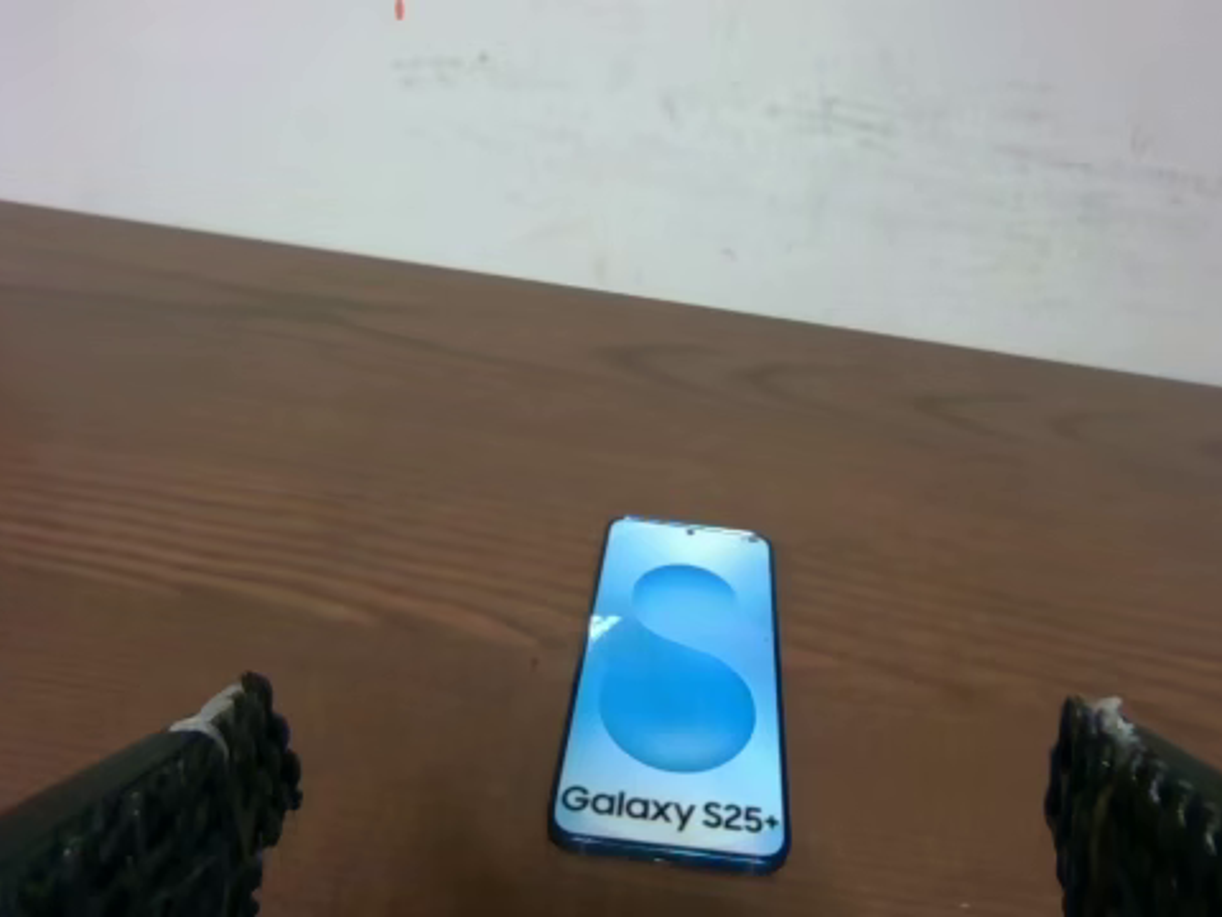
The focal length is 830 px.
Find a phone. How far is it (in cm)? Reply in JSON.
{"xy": [673, 765], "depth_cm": 27.0}
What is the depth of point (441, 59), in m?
0.525
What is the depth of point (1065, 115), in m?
0.528
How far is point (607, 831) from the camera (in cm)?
24.8
